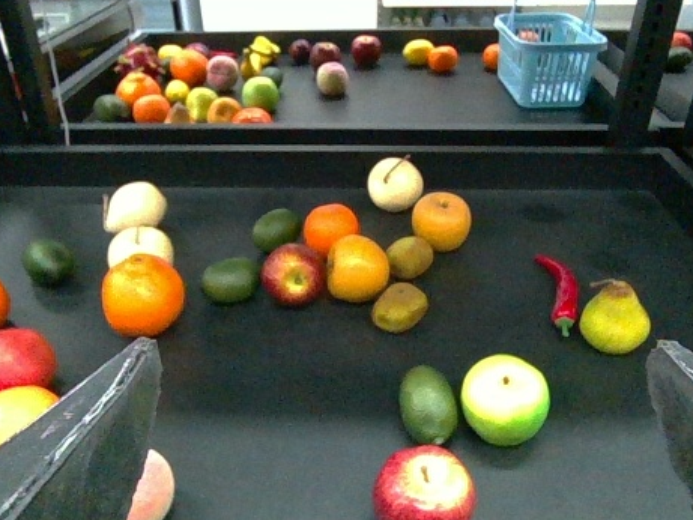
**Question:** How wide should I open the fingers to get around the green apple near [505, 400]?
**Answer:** Best guess: 8.6 cm.

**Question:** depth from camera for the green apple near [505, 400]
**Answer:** Somewhere near 56.6 cm.

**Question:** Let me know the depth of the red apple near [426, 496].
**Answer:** 47.3 cm, roughly.

